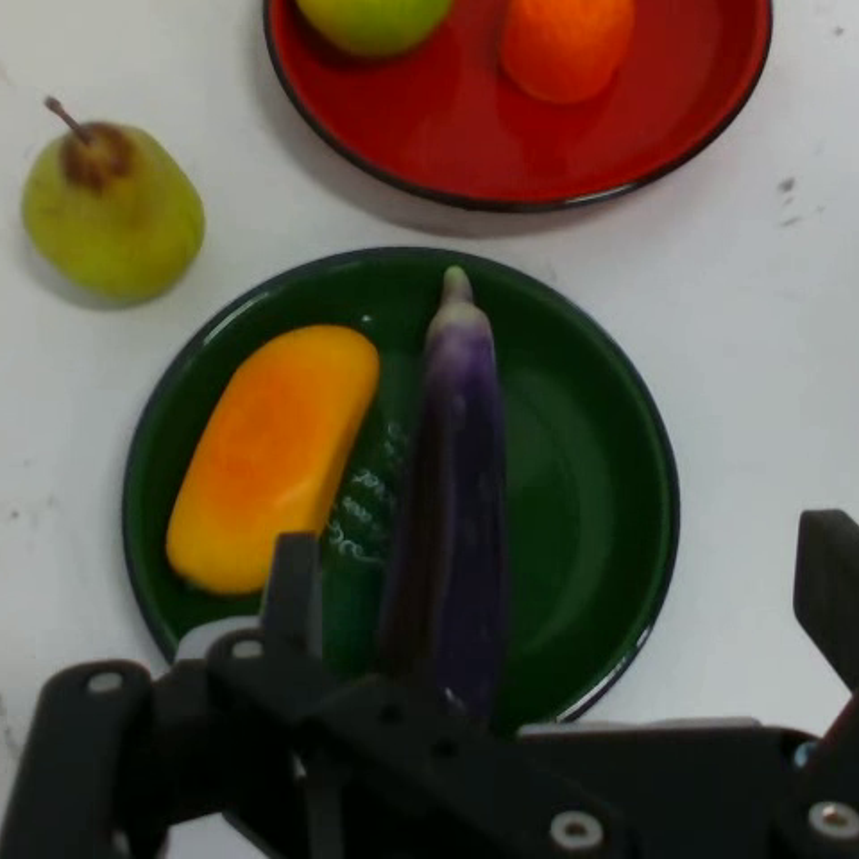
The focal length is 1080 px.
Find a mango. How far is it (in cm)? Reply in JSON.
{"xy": [271, 459], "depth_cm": 42.0}
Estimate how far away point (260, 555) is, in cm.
41.1
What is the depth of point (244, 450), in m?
0.421
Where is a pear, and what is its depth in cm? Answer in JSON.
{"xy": [113, 206], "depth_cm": 44.3}
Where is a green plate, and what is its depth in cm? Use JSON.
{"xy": [595, 448], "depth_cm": 45.9}
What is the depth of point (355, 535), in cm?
45.8
